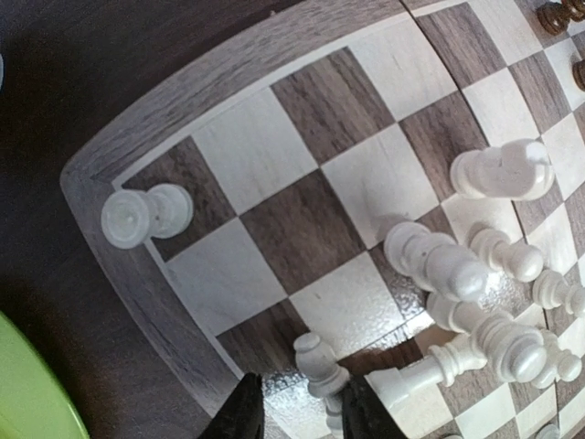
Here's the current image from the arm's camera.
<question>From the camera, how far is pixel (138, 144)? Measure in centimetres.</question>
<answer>9.1 cm</answer>
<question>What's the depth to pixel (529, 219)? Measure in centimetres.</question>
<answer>9.8 cm</answer>
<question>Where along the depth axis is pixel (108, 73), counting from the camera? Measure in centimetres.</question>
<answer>11.0 cm</answer>
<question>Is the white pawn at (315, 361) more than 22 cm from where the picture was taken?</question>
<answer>Nope</answer>
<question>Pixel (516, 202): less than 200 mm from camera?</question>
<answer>Yep</answer>
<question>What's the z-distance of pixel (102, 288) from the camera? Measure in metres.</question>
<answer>0.121 m</answer>
